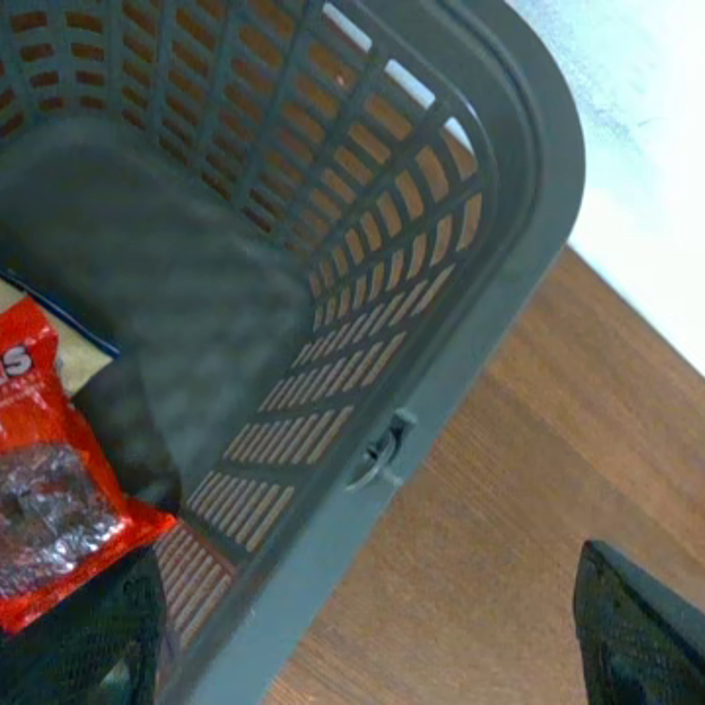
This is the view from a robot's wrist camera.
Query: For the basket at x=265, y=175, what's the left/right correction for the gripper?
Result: left by 6.7 centimeters
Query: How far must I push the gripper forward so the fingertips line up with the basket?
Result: 32.6 centimeters
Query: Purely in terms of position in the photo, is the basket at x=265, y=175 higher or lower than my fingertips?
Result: higher
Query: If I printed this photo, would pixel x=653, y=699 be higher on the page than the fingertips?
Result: no
